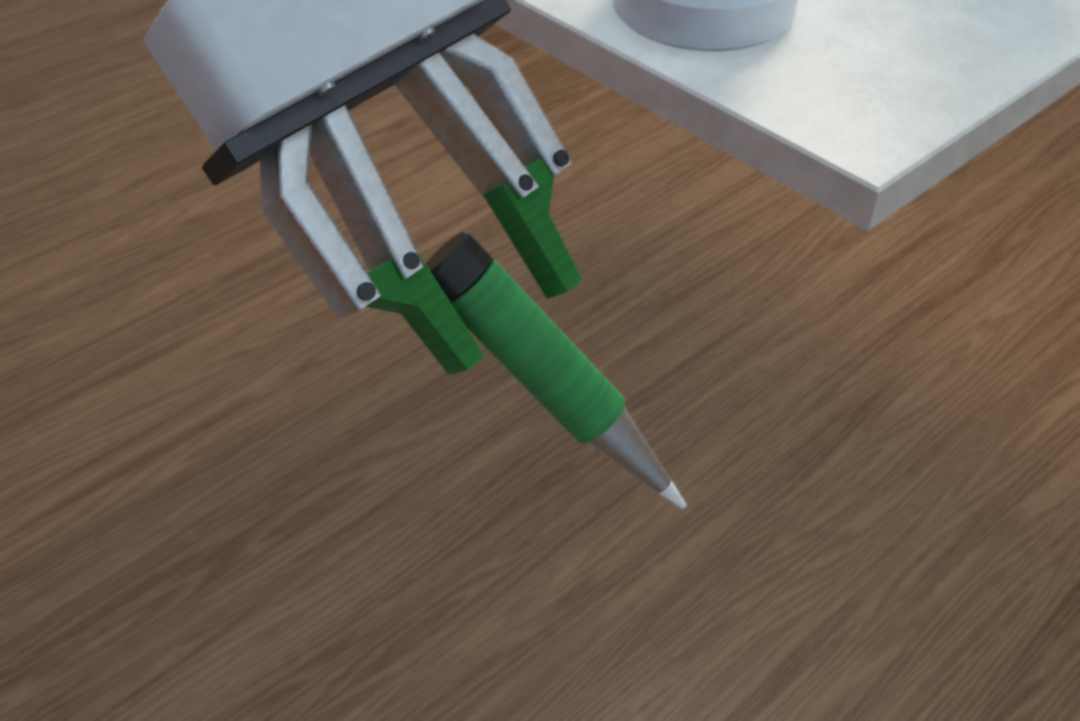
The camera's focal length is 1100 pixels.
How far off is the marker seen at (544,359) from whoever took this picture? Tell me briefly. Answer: Approximately 0.30 m.
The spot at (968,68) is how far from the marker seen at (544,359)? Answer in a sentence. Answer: It comes to 0.51 m.
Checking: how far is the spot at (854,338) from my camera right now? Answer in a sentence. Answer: The camera is 1.65 m from the spot at (854,338).
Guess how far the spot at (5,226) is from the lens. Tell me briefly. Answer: Looks like 1.83 m.
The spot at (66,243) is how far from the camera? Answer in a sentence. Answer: The spot at (66,243) sits about 1.80 m away.
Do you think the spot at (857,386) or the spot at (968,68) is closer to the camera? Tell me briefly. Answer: The spot at (968,68), I think.
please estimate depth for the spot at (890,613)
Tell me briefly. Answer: Roughly 1.31 m.
